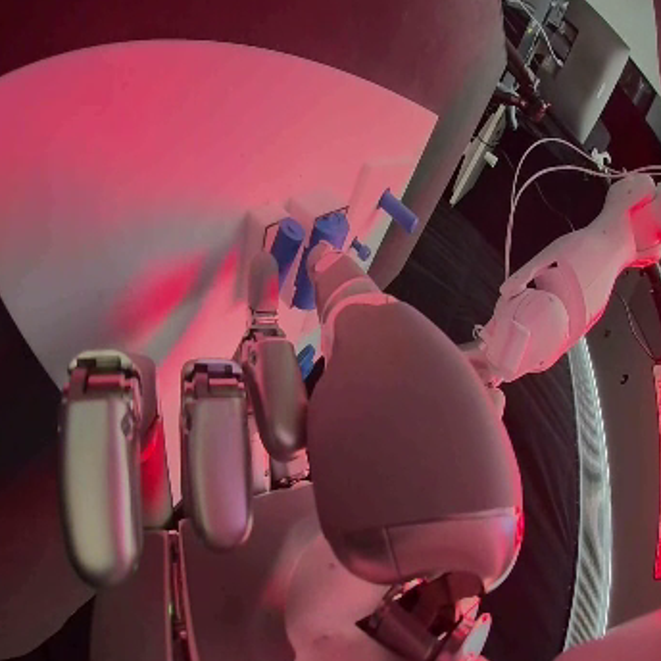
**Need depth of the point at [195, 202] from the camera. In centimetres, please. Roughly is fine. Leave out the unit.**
10

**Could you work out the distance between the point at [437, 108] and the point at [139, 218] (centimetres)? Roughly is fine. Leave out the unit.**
33

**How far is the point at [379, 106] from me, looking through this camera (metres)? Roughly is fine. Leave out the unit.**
0.16

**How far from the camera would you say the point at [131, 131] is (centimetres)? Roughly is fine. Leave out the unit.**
6

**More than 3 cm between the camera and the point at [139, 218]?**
Yes

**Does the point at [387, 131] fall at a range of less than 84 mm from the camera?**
No

